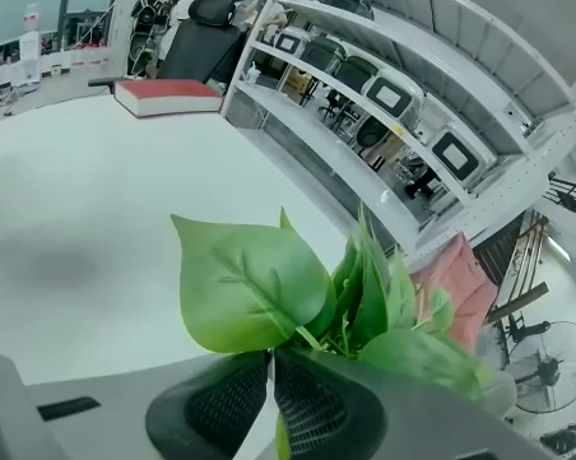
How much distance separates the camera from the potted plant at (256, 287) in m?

0.094 metres

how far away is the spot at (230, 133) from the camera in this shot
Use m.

0.483 metres

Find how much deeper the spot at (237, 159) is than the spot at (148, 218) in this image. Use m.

0.189 metres

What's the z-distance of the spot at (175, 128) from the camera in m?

0.387 metres

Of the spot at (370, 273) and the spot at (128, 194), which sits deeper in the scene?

the spot at (128, 194)

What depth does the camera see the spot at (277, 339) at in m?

0.093 metres

